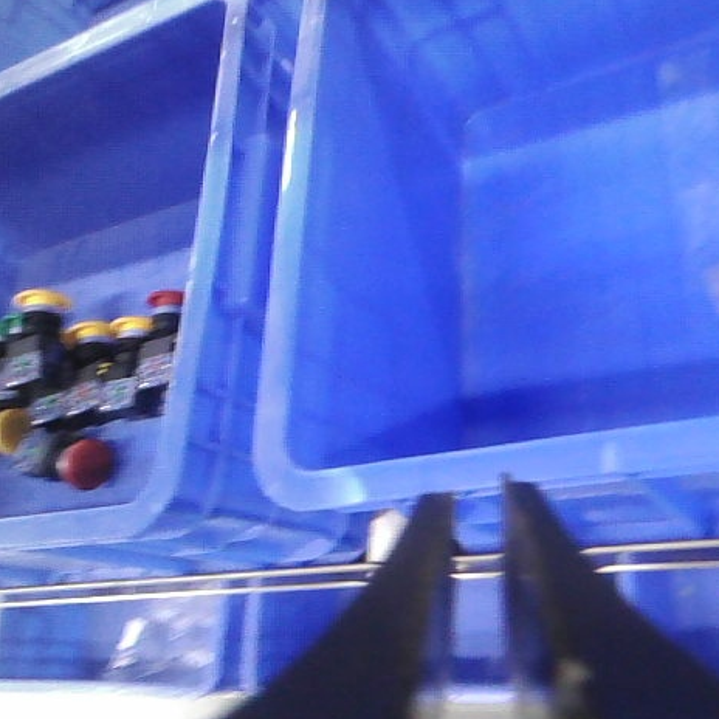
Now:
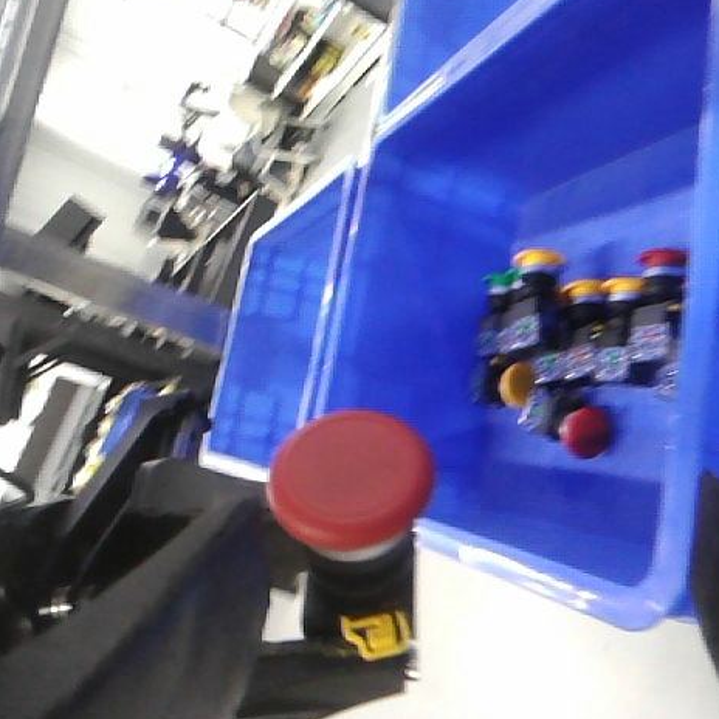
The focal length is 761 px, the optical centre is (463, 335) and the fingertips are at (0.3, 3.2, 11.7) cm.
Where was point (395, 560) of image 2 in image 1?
out of view
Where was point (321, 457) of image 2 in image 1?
out of view
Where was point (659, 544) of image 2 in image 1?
[157, 463]
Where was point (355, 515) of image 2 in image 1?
out of view
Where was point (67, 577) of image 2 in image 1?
out of view
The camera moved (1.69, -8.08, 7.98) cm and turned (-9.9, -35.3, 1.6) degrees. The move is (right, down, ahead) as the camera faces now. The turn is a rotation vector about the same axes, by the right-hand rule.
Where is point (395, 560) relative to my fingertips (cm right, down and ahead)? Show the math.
Match in image 1: out of view, so can't triangulate
Depth ≈ 17.6 cm
Right of the camera = (x − centre x) × depth ÷ focal length = (395 − 463) × 17.6 ÷ 761 = -1.6 cm
Down from the camera = (y − centre y) × depth ÷ focal length = (560 − 335) × 17.6 ÷ 761 = 5.2 cm
Offset = (right, down, depth) − fingertips = (-1.6, 5.2, 17.6) − (0.3, 3.2, 11.7) = (-1.9, 2.0, 5.9) cm
Between the fingers? no
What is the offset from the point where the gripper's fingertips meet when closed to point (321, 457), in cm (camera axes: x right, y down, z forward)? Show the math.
Match in image 1: out of view, so can't triangulate
Depth ≈ 17.3 cm
Right of the camera = (x − centre x) × depth ÷ focal length = (321 − 463) × 17.3 ÷ 761 = -3.2 cm
Down from the camera = (y − centre y) × depth ÷ focal length = (457 − 335) × 17.3 ÷ 761 = 2.8 cm
Offset = (right, down, depth) − fingertips = (-3.2, 2.8, 17.3) − (0.3, 3.2, 11.7) = (-3.5, -0.4, 5.6) cm
Between the fingers? no
